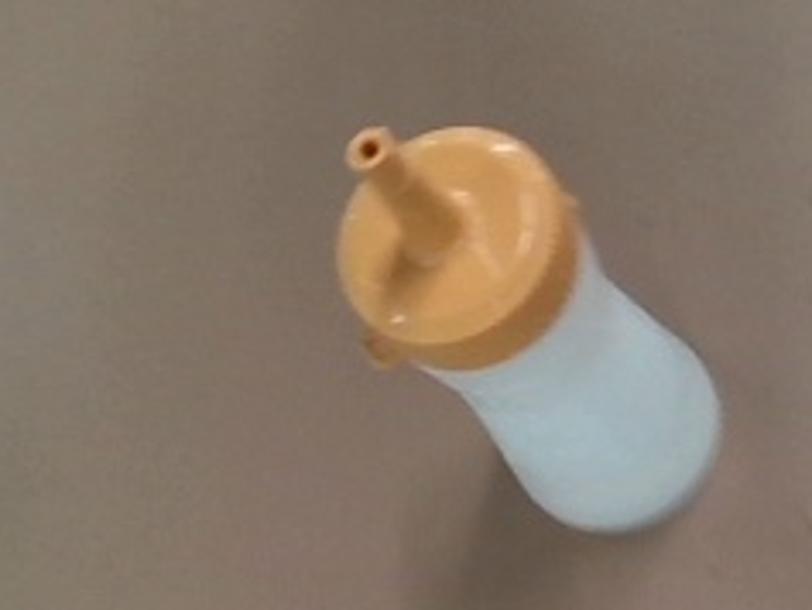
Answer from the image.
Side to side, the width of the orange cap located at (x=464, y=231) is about 5 cm.
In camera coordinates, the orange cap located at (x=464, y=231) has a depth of 30 cm.
